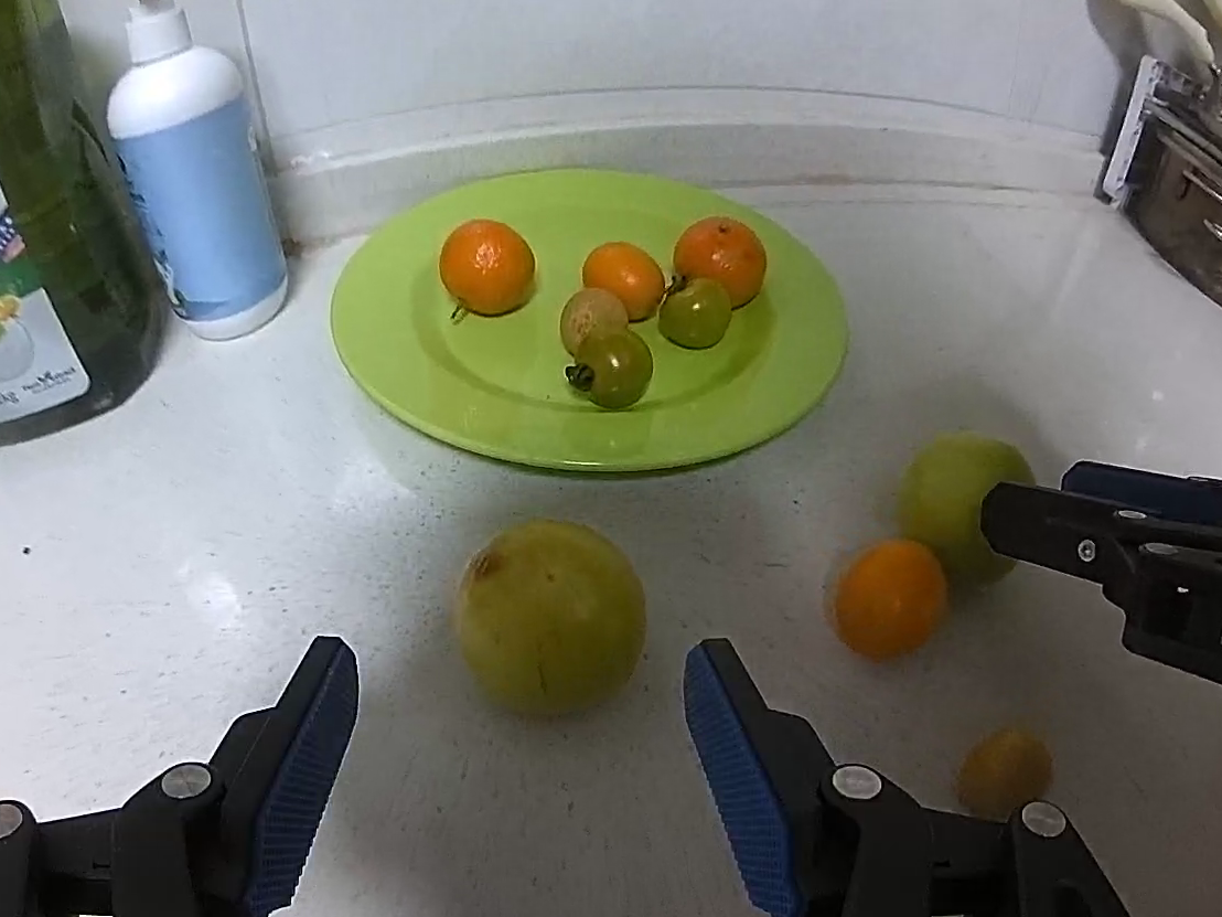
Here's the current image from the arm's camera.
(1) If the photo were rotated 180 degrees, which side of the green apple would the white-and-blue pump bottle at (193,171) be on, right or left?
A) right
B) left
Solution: A
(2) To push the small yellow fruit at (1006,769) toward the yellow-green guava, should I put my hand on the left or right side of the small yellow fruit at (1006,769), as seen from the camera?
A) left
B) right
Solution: B
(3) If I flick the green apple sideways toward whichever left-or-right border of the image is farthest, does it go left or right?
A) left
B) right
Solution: A
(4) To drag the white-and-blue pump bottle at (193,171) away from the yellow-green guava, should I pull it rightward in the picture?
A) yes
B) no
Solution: B
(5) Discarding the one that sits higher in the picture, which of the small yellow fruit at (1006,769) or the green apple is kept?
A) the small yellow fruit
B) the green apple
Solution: A
